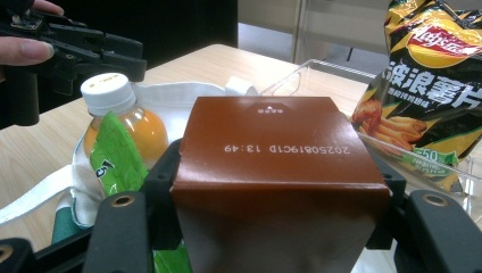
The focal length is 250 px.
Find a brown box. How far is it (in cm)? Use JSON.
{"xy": [279, 165], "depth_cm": 7.0}
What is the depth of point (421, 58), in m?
0.244
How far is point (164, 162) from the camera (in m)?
0.083
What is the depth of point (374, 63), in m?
2.105
